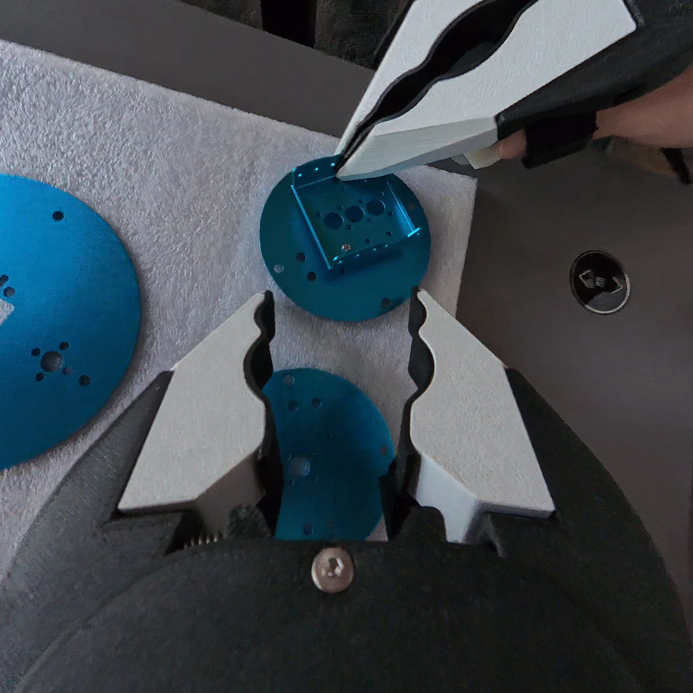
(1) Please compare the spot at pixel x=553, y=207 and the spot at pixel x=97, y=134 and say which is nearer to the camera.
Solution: spot at pixel x=97, y=134
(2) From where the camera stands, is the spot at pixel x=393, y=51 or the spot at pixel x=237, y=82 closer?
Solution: spot at pixel x=393, y=51
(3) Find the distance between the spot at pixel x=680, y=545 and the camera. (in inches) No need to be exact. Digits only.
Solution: 7
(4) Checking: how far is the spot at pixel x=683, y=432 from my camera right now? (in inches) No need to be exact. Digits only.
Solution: 7
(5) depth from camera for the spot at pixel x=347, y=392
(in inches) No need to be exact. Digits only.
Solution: 6
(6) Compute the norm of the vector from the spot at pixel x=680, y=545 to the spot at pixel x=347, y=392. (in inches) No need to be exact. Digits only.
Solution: 7
